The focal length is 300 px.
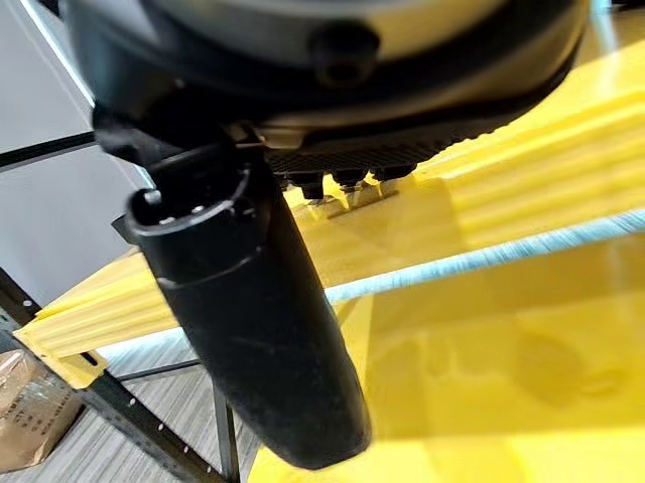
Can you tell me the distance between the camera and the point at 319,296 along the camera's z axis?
0.232ft

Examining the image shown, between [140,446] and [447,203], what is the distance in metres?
0.56

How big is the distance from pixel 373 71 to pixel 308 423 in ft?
0.26

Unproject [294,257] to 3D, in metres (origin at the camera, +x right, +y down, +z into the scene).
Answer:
(-0.005, 0.001, 0.064)

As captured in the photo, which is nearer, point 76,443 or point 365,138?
point 365,138

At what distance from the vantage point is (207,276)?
55 mm

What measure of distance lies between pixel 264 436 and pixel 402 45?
0.09 m

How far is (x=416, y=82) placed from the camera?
0.05 metres

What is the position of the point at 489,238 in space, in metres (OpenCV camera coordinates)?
(0.072, -0.005, 0.129)

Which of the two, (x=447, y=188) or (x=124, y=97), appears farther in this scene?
(x=447, y=188)

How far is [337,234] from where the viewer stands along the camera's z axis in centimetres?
13.2

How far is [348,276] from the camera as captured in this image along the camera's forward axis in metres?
0.14

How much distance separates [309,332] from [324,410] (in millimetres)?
23

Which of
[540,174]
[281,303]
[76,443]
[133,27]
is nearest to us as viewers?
[133,27]

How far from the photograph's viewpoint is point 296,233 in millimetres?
66

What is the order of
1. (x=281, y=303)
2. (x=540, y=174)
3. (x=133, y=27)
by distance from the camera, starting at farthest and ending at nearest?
(x=540, y=174) → (x=281, y=303) → (x=133, y=27)

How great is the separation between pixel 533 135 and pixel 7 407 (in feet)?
5.70

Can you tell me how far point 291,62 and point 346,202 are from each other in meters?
0.09

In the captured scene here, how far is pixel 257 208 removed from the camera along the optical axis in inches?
2.24

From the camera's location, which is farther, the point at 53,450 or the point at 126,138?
the point at 53,450

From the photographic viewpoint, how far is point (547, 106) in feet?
0.39

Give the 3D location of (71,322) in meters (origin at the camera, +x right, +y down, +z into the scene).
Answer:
(-0.227, 0.066, 0.275)

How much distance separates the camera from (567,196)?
115mm
